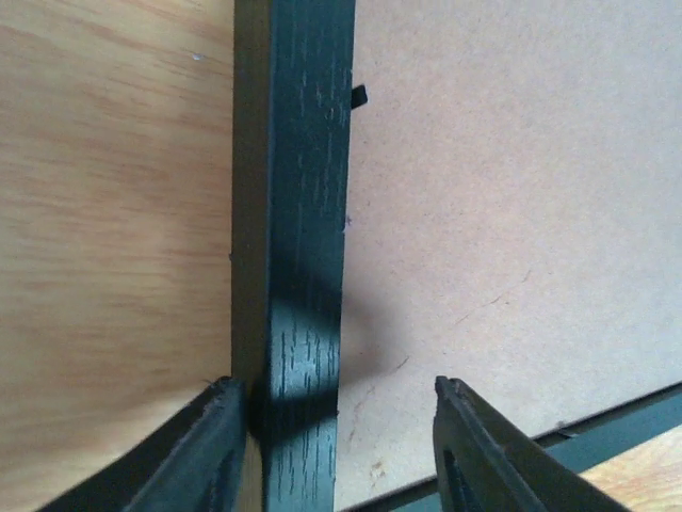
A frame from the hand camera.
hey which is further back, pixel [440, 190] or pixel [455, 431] It's pixel [440, 190].
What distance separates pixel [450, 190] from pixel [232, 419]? About 3.7 inches.
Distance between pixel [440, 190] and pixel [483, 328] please Around 2.1 inches, point to point.
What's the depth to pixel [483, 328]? Roughly 5.8 inches from the viewpoint.
